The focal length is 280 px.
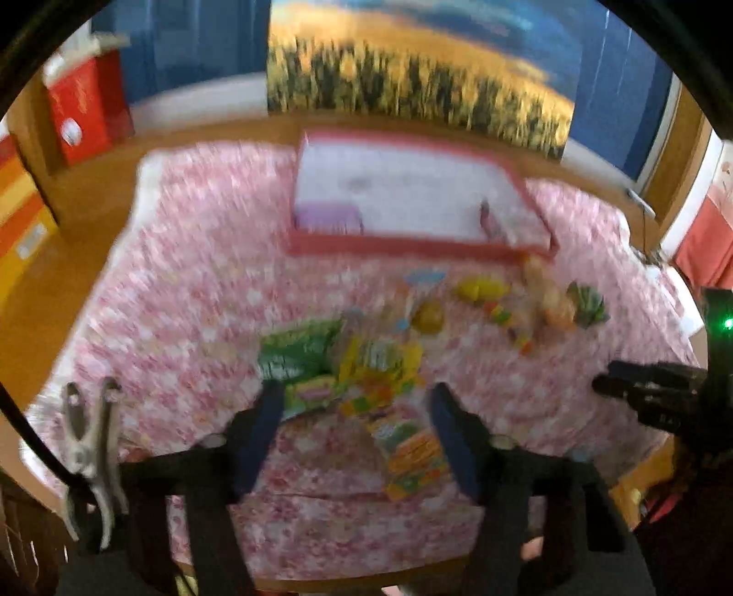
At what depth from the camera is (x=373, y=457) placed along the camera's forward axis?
0.140 m

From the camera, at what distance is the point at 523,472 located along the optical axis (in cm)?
5.6

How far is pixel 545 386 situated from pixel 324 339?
16.8 centimetres

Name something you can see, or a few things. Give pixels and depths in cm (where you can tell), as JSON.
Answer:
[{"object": "sunflower painting", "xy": [412, 92], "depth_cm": 28.4}, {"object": "metal clip", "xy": [92, 449]}, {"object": "pink tray", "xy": [422, 245], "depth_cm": 22.2}, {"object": "red box", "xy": [83, 115]}, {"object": "pale pouch", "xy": [495, 220], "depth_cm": 25.4}, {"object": "purple tin", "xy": [328, 216], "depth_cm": 23.8}]

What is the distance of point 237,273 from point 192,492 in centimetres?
18.0

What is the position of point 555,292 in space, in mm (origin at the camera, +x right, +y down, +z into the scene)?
(165, -17, 187)

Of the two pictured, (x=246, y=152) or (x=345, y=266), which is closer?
(x=345, y=266)

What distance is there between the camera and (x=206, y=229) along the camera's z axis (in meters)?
0.232

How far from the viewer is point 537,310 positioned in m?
0.191

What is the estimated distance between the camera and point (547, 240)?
245mm

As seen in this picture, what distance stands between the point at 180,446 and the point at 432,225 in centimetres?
28.4

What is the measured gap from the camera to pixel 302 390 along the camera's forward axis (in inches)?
5.61

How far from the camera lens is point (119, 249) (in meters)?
0.214

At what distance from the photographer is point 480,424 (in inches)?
3.19

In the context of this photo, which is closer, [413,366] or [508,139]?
[413,366]

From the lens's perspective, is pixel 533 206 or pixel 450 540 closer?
pixel 450 540

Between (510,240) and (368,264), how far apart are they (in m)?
0.144

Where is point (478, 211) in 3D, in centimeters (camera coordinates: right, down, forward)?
(14.4, -11.8, 28.9)
